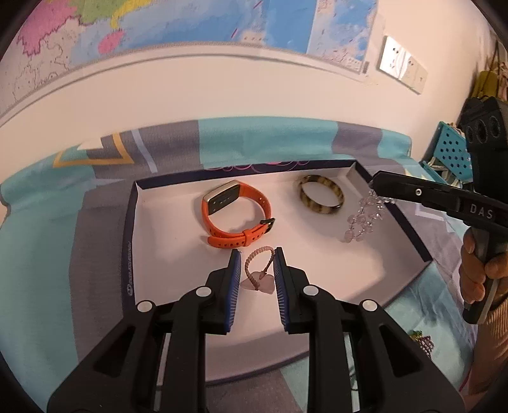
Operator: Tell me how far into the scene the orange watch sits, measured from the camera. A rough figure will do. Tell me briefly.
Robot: Seen from the camera, the orange watch lies at a depth of 0.19 metres.
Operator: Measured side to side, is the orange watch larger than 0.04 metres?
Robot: yes
